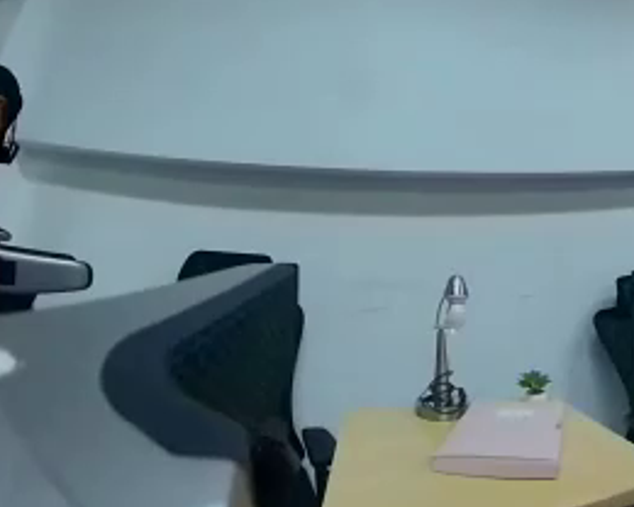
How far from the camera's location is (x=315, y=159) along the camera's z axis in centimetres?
137.1

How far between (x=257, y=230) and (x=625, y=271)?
62.05 inches

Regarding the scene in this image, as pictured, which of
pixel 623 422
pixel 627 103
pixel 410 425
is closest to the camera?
pixel 410 425

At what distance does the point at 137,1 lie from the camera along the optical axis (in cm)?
151.2

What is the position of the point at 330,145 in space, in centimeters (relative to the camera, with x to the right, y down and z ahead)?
(3.7, -39.0, 136.3)

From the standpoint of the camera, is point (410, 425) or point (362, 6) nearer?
point (410, 425)

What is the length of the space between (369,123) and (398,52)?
34.0cm

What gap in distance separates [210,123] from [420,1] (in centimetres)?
103.3

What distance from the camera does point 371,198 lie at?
148.5 centimetres

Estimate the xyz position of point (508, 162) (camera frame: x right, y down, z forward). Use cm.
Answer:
(71.8, -31.5, 126.3)

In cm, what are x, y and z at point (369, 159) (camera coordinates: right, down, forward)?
(18.2, -33.5, 134.2)

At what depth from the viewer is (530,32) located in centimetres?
123.9

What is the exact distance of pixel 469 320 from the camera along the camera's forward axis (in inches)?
56.27

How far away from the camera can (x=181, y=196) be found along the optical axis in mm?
1592

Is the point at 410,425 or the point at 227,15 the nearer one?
the point at 410,425

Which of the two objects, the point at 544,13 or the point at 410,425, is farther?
the point at 544,13

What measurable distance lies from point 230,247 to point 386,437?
915 millimetres

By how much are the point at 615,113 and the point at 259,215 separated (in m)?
1.60

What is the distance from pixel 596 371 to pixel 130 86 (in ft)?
7.47

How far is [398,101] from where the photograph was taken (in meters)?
1.33

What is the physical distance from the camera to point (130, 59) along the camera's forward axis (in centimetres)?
150.1

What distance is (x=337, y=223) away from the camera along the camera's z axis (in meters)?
1.50

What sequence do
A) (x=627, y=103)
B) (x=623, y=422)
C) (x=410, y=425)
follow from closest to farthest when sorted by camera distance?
(x=410, y=425) < (x=627, y=103) < (x=623, y=422)
